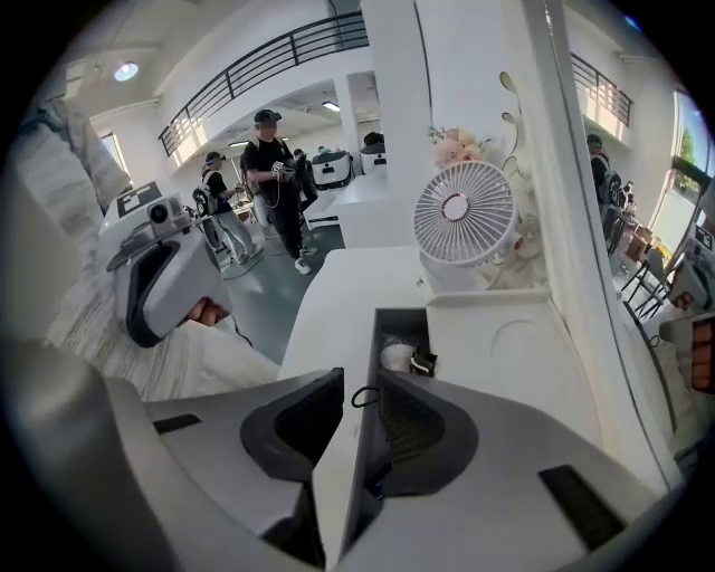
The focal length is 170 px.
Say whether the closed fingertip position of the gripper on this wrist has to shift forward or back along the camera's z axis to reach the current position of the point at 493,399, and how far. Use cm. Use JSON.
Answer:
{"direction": "back", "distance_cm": 4.8}

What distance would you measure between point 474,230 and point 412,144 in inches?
34.56

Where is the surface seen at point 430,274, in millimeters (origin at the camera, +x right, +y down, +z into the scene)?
(123, -24, 284)

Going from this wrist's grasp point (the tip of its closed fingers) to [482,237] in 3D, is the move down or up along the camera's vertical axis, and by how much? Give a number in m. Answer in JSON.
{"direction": "up", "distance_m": 0.112}

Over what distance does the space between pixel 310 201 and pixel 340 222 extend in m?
1.69

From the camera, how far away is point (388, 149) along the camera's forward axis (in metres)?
0.75

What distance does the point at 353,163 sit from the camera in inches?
97.67

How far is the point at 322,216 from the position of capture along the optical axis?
114.0cm

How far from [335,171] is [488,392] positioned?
2.65 m

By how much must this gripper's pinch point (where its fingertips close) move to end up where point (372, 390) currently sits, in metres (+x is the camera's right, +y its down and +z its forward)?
(0.018, 0.041, 0.034)

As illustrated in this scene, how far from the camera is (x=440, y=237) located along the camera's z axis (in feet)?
0.70

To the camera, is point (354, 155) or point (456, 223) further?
point (354, 155)

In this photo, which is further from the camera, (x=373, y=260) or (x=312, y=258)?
(x=312, y=258)

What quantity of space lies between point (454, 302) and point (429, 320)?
0.102ft

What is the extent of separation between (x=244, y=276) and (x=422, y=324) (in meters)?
2.62

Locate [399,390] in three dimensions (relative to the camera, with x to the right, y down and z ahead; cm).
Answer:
(2.0, 5.4, 7.9)

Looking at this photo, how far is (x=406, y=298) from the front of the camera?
1.208ft

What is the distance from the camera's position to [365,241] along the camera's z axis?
45.94 inches

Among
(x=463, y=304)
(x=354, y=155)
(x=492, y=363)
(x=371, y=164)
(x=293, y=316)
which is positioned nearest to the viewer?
(x=492, y=363)

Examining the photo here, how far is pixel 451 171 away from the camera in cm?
19.9

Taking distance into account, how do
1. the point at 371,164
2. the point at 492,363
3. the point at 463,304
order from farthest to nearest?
1. the point at 371,164
2. the point at 463,304
3. the point at 492,363

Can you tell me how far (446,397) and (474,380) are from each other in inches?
2.68

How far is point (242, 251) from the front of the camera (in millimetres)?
2292

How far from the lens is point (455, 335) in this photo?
0.453ft

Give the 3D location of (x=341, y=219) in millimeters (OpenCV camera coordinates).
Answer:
(-132, -463, 1086)

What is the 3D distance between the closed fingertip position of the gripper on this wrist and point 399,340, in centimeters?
8.4

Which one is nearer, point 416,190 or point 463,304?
point 463,304
